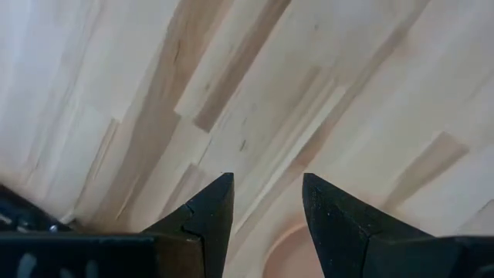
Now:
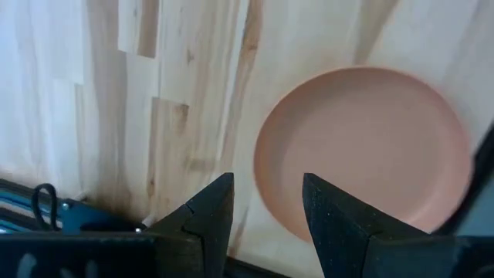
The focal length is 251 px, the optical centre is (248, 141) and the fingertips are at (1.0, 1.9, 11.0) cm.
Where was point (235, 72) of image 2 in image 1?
[279, 175]
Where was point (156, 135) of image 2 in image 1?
[179, 194]
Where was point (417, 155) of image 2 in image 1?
out of view
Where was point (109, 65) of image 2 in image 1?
[157, 120]
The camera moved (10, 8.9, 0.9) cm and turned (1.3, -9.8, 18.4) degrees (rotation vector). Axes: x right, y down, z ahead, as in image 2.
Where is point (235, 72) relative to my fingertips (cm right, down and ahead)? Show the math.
In image 1: (279, 175)
Lens distortion: small
With the camera's turn undone = (279, 175) rotated by (-1.3, 9.8, -18.4) degrees = (334, 163)
Shift in x = 334 - 235 = 99 px
Pixels from centre = 334 - 248 = 86 px
Depth = (focal length * move right - pixels from centre * move ahead) / shift = (251 * 10 - 86 * 0.9) / 99 = (2510 - 77.4) / 99 = 2432.6 / 99 = 24.6 cm
Right of the camera = (x - centre x) * depth / focal length = (235 - 248) * 24.6 / 251 = -1.3 cm
Down from the camera = (y - centre y) * depth / focal length = (72 - 141) * 24.6 / 251 = -6.8 cm
From the fingertips = (right, down, depth) - fingertips = (-1.3, -6.8, 24.6) - (1.0, 1.9, 11.0) = (-2.3, -8.7, 13.6) cm
Would the fingertips close on that exact spot? no
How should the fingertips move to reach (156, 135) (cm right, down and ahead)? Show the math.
In image 1: (179, 194)
Lens distortion: small
With the camera's turn undone = (179, 194) rotated by (-1.3, 9.8, -18.4) degrees = (243, 210)
Shift in x = 243 - 156 = 87 px
Pixels from centre = 243 - 248 = -5 px
Depth = (focal length * move right - pixels from centre * move ahead) / shift = (251 * 10 - (-5) * 0.9) / 87 = (2510 - (-4.5)) / 87 = 2514.5 / 87 = 28.9 cm
Right of the camera = (x - centre x) * depth / focal length = (156 - 248) * 28.9 / 251 = -10.6 cm
Down from the camera = (y - centre y) * depth / focal length = (135 - 141) * 28.9 / 251 = -0.7 cm
From the fingertips = (right, down, depth) - fingertips = (-10.6, -0.7, 28.9) - (1.0, 1.9, 11.0) = (-11.6, -2.6, 17.9) cm
Would the fingertips close on that exact spot? no
